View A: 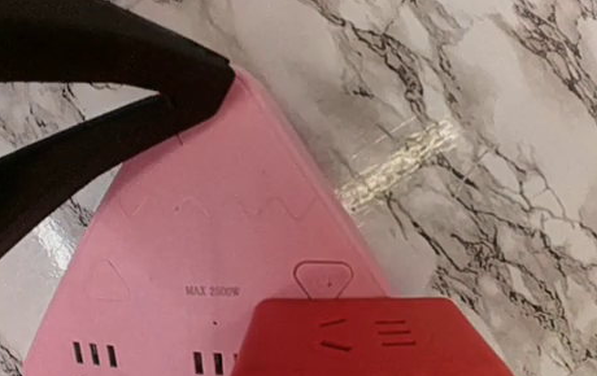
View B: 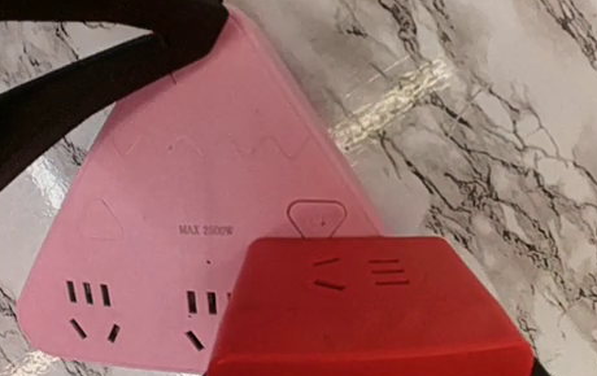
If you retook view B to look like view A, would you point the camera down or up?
up
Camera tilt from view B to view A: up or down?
up
